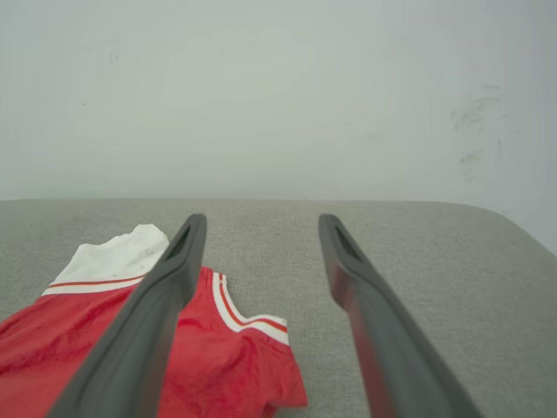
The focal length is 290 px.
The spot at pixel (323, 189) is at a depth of 679 mm.
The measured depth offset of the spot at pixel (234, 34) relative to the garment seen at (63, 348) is 302 mm.
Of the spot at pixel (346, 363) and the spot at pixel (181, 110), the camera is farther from the spot at pixel (181, 110).
